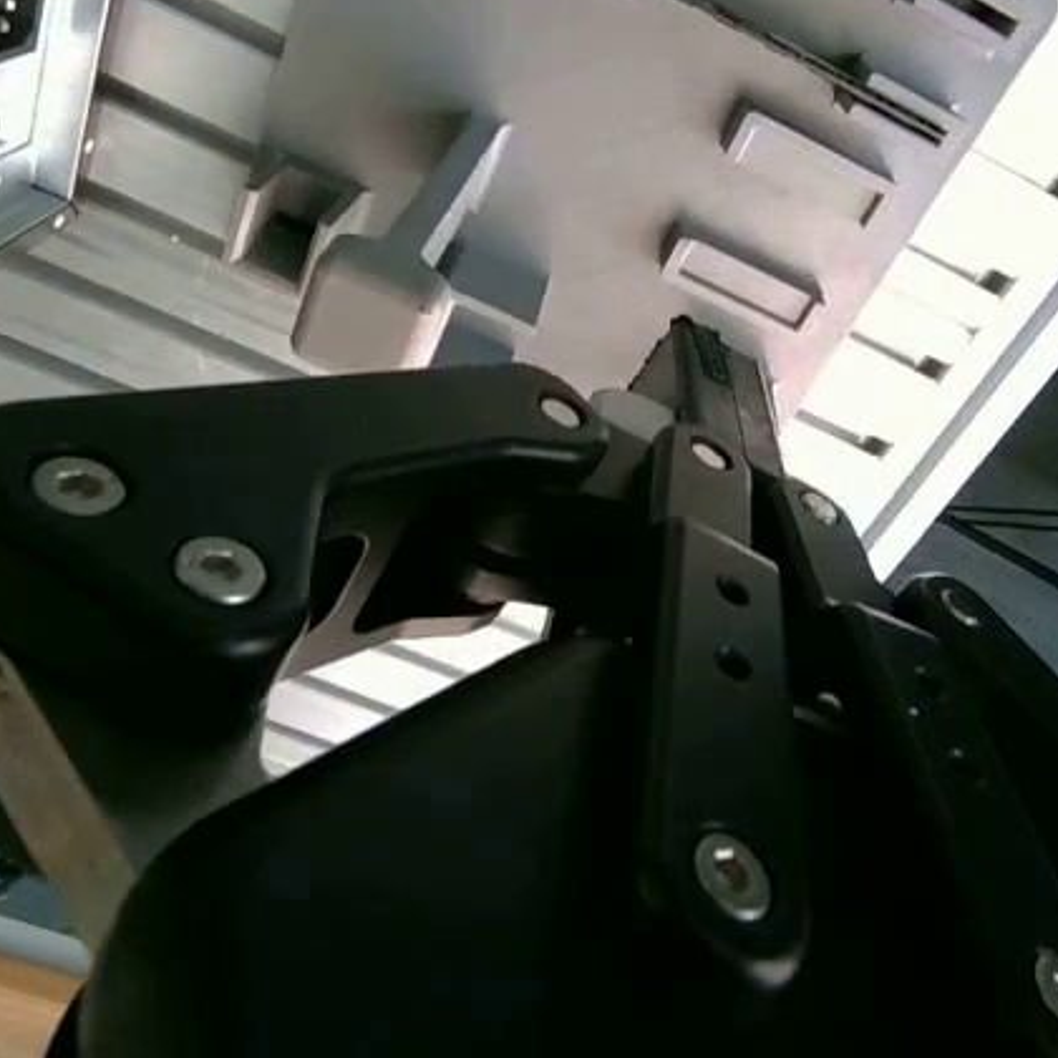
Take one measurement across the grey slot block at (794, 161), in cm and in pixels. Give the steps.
Real size ≈ 5.8 cm
Edges: (729, 129), (880, 205)
Size in the image = √((880 - 729)² + (205 - 129)²) = 169 px
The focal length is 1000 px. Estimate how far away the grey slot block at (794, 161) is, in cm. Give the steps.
Distance = focal length × real size / size in the image = 1000 × 5.8 / 169 = 34.3 cm
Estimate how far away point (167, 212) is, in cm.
36.4
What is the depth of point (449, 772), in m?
0.071
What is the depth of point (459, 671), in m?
0.481
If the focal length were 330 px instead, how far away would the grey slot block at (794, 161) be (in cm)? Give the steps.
Distance = focal length × real size / size in the image = 330 × 5.8 / 169 = 11.3 cm
